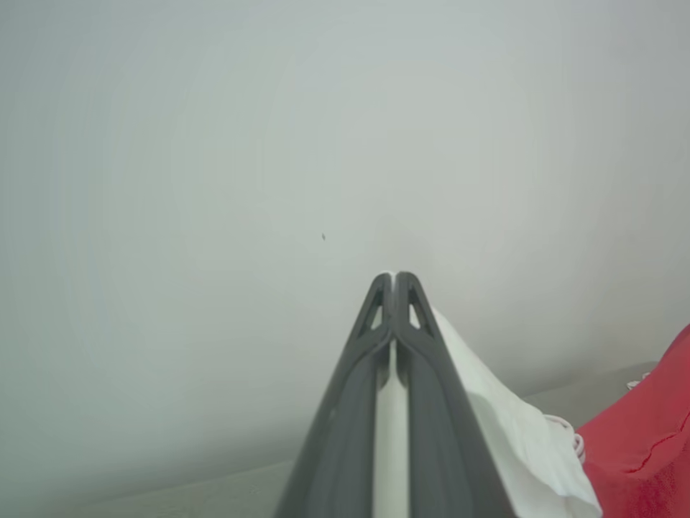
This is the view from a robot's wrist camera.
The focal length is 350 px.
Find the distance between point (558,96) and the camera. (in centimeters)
48.2 cm
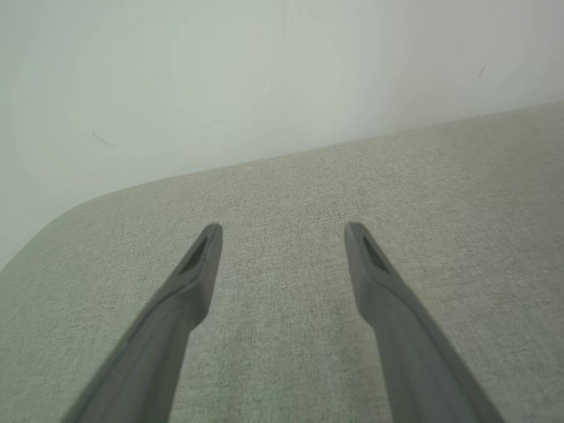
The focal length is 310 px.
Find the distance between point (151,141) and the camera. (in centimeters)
48.6 cm
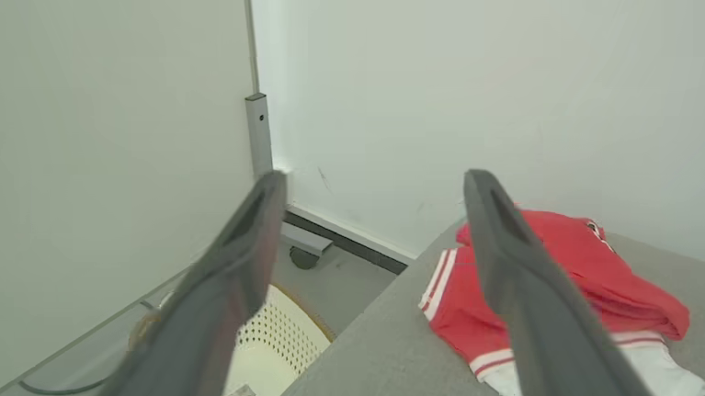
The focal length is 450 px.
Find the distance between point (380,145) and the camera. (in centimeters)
89.1 cm
